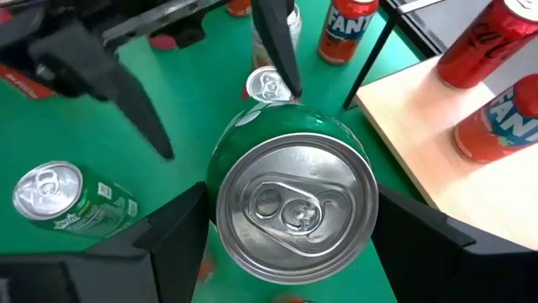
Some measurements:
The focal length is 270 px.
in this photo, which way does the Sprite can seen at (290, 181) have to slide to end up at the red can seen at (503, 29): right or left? right
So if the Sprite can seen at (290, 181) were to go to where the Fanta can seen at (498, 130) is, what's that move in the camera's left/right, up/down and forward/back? right 251 mm, then up 31 mm, then forward 216 mm
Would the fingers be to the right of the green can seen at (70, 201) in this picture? yes
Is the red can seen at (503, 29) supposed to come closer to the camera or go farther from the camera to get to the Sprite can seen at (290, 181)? closer
